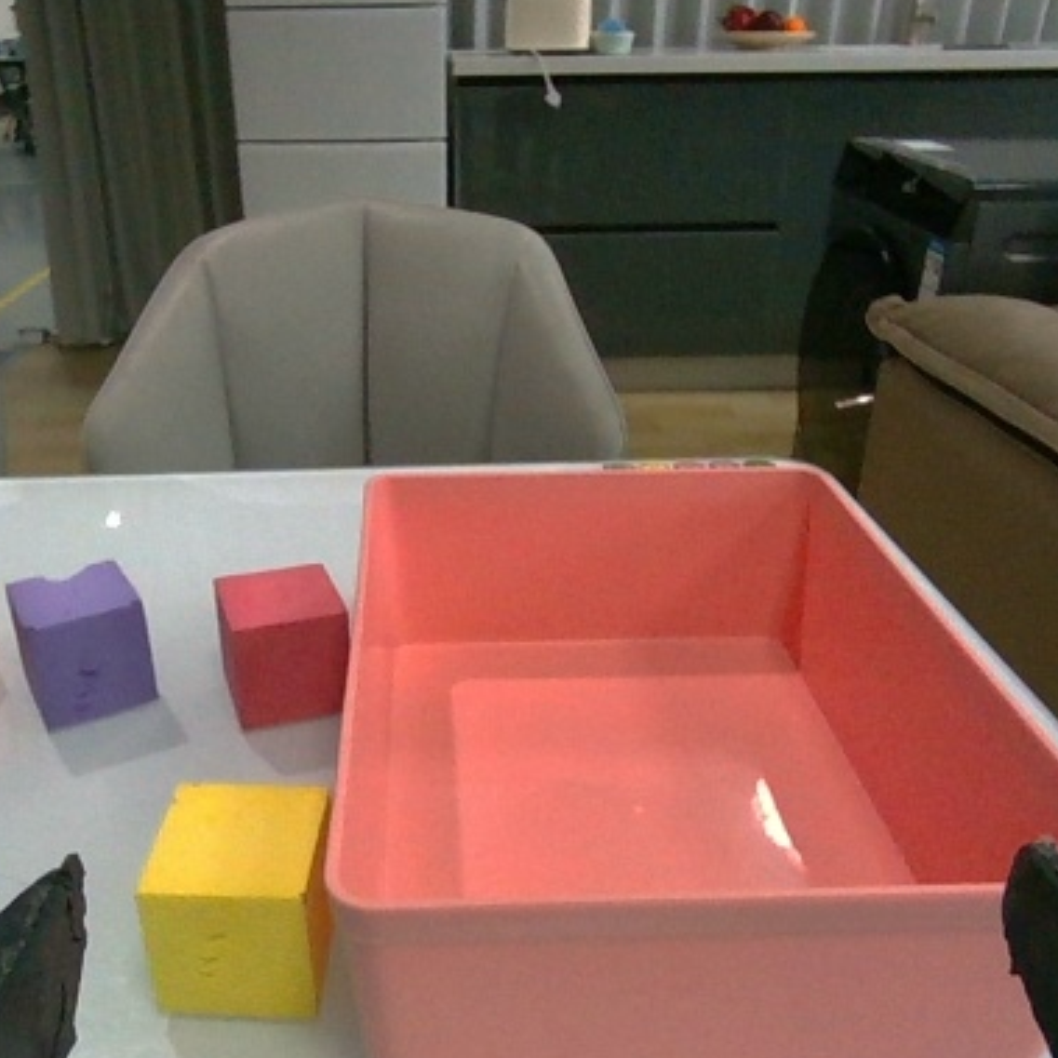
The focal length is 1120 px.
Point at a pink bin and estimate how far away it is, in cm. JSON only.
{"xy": [690, 799], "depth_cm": 52.2}
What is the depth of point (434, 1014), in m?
0.343
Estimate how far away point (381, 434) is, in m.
1.071
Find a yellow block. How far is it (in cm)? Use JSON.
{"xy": [230, 897], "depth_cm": 38.0}
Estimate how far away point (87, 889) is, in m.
0.478
